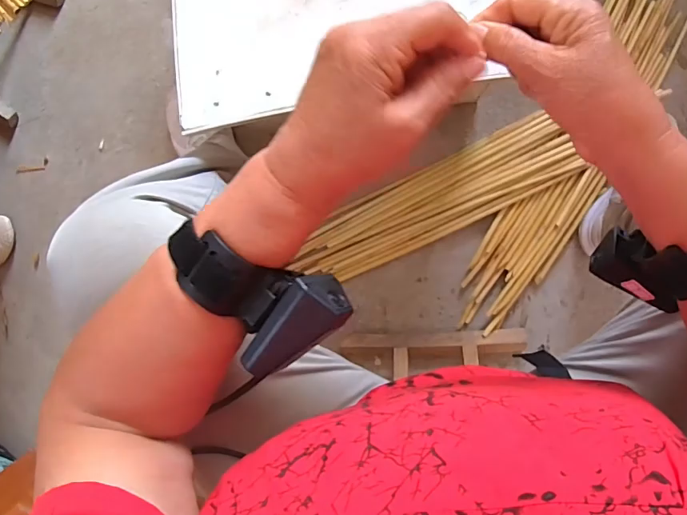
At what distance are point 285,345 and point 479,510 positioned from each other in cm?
13.4

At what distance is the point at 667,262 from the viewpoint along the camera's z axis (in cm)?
23.0

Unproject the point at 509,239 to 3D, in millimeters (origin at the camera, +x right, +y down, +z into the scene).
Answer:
(246, -25, 704)

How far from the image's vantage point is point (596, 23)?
0.20 m

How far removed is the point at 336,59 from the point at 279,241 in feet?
0.31

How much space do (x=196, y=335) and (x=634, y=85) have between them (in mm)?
259

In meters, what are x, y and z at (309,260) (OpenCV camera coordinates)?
(-0.054, 0.005, 0.773)

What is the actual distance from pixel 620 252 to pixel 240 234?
0.23 m

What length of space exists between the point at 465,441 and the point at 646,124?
0.594 feet

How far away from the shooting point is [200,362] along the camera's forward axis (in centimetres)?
26.8

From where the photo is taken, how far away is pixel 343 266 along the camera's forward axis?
75.5 cm

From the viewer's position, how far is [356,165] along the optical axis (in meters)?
0.23

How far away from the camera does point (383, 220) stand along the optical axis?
0.73 meters

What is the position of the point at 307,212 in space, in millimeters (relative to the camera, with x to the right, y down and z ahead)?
(-18, -22, 240)

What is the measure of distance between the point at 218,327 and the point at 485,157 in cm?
54.6

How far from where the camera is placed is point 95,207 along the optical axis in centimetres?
32.0

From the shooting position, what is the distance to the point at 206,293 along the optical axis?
0.25 meters

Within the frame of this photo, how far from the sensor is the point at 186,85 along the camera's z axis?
509 millimetres
